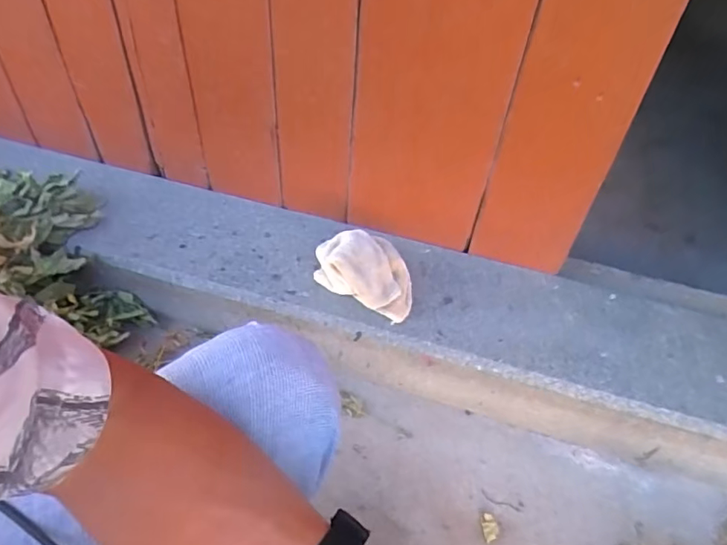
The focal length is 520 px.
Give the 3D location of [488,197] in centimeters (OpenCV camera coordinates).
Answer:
(18.4, -11.2, 77.1)

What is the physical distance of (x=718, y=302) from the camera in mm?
844

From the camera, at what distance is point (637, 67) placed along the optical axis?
59.1 centimetres

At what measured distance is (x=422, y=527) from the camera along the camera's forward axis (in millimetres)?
677

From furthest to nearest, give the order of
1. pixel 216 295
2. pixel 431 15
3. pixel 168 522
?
pixel 216 295 > pixel 431 15 > pixel 168 522

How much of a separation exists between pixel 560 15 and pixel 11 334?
0.600m

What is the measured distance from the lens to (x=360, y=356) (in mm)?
776

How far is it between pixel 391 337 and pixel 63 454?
0.537 meters

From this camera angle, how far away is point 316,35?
0.587m

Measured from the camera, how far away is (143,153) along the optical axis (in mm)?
956

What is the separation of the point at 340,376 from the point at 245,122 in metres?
0.421

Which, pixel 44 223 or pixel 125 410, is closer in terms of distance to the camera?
pixel 125 410

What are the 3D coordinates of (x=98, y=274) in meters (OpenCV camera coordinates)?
(-0.429, 0.003, 0.843)

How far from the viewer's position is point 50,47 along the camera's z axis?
0.922 meters

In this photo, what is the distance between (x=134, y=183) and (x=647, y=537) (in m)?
0.991

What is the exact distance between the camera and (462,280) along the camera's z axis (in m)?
0.817

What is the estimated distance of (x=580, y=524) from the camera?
0.696 metres

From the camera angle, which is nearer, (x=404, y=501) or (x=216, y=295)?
(x=404, y=501)

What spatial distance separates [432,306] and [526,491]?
288mm

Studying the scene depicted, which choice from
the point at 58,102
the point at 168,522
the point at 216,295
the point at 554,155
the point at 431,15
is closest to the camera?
the point at 168,522

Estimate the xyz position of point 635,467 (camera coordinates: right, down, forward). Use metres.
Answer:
(0.394, 0.283, 0.755)

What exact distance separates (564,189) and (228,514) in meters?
0.629
